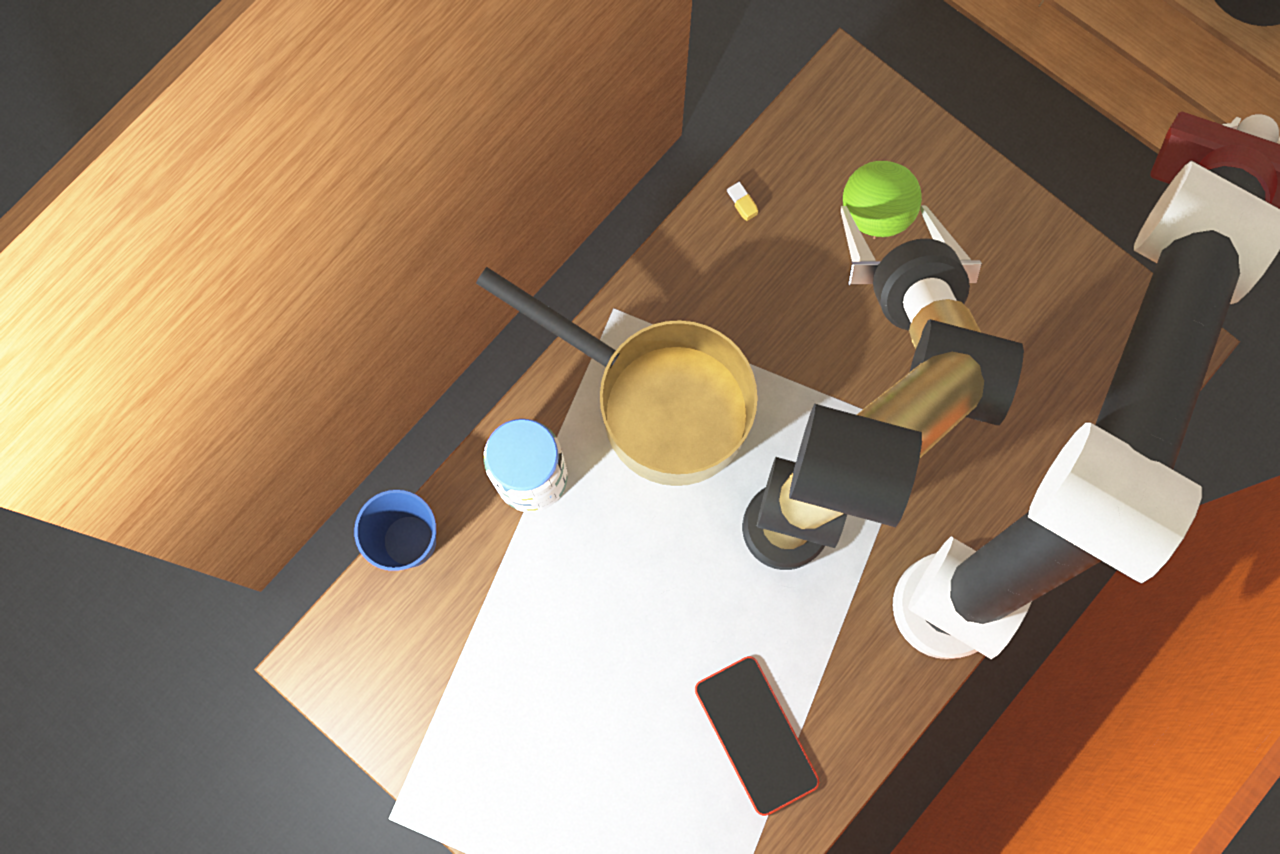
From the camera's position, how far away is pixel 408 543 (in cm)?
158.1

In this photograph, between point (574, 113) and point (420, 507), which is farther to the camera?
point (574, 113)

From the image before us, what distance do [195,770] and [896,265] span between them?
4.895 feet

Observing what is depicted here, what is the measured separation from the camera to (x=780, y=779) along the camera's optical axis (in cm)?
152.6

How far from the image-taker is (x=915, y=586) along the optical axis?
1.542 m

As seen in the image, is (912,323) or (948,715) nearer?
(912,323)

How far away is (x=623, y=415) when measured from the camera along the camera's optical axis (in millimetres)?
1611

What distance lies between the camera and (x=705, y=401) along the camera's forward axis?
1.614 meters

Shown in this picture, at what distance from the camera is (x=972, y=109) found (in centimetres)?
244.3

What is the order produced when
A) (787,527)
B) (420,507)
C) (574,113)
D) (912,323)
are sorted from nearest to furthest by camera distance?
(912,323), (787,527), (420,507), (574,113)

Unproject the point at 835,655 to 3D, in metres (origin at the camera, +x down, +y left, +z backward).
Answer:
(0.253, -0.216, -1.562)

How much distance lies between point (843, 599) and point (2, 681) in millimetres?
1425

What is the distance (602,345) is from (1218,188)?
0.638m

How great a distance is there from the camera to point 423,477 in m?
2.311

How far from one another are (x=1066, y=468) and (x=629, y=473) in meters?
0.625

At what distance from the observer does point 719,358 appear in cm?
161.1

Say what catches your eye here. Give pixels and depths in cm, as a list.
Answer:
- phone (756, 736): 153.5 cm
- cup (395, 530): 158.4 cm

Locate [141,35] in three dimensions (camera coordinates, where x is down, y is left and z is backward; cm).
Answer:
(-68.4, 87.1, -246.6)
